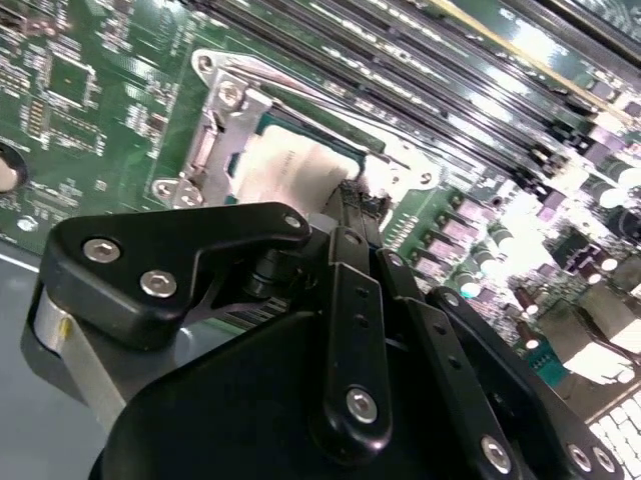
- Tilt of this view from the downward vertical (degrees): 26
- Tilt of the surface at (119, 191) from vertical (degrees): 85
